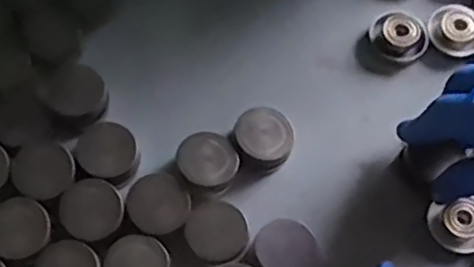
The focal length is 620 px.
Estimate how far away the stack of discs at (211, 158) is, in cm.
33.6
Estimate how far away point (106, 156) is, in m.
0.331
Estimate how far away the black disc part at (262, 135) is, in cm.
34.3
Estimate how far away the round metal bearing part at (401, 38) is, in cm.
36.6
